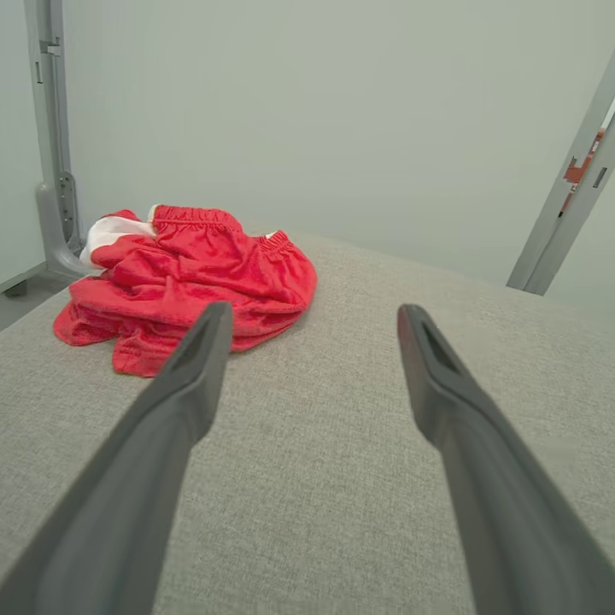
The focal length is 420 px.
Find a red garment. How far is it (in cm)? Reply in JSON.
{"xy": [188, 267], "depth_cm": 30.9}
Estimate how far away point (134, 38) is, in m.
0.758
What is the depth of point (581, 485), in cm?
24.9
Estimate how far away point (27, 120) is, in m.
0.737
